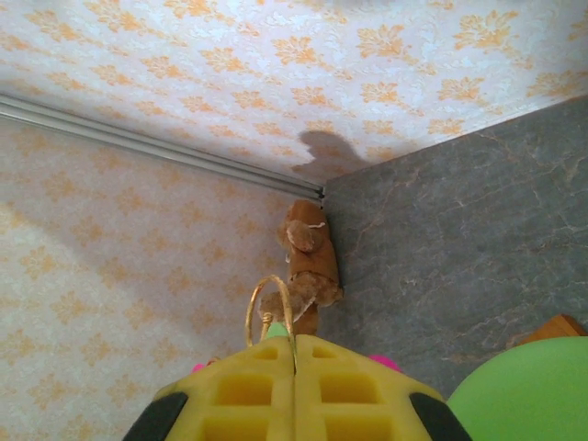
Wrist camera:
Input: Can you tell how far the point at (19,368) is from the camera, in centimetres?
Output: Roughly 60.8 centimetres
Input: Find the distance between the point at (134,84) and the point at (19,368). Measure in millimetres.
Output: Roughly 517 millimetres
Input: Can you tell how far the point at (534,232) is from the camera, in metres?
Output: Roughly 0.409 metres
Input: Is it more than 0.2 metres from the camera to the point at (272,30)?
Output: Yes
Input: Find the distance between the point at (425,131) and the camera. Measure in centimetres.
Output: Roughly 53.8 centimetres
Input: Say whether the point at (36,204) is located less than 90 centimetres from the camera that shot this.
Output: Yes
